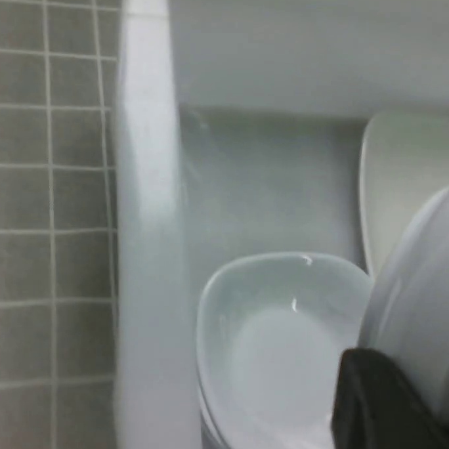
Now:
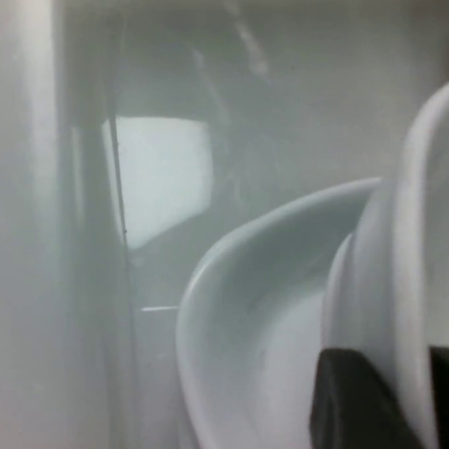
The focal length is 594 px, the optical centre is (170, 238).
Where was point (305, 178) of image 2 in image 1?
[264, 227]
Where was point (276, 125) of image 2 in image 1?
[248, 192]
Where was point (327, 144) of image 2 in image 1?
[279, 207]
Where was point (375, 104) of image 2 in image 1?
[309, 185]
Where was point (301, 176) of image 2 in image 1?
[262, 225]
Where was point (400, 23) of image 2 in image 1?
[329, 135]
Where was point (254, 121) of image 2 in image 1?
[235, 188]
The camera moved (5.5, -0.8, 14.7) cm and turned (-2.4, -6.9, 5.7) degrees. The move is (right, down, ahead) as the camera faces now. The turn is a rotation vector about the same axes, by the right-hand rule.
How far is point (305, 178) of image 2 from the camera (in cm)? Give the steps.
Match in image 1: (264, 227)
Lens distortion: small
With the camera's turn undone = (264, 227) rotated by (2.4, 6.9, -5.7) degrees = (336, 188)
Disparity in x = 336 − 305 = 31 px
Pixels from centre = 336 − 170 = 166 px
Depth = (focal length × move right − pixels from centre × move ahead) ÷ disparity = (594 × 5.5 − 166 × 14.7) ÷ 31 = (3267 − 2440.2) ÷ 31 = 826.8 ÷ 31 = 26.7 cm
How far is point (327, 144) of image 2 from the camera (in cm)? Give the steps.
Match in image 1: (279, 207)
Lens distortion: small
With the camera's turn undone = (279, 207) rotated by (2.4, 6.9, -5.7) degrees = (350, 166)
Disparity in x = 350 − 327 = 23 px
Pixels from centre = 350 − 170 = 180 px
Depth = (focal length × move right − pixels from centre × move ahead) ÷ disparity = (594 × 5.5 − 180 × 14.7) ÷ 23 = (3267 − 2646) ÷ 23 = 621 ÷ 23 = 27.0 cm
